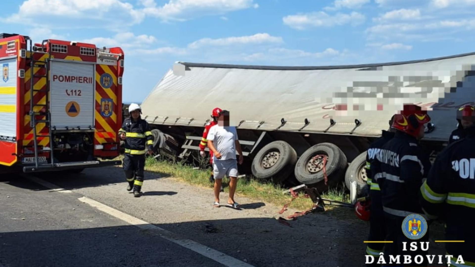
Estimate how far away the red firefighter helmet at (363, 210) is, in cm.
435.9
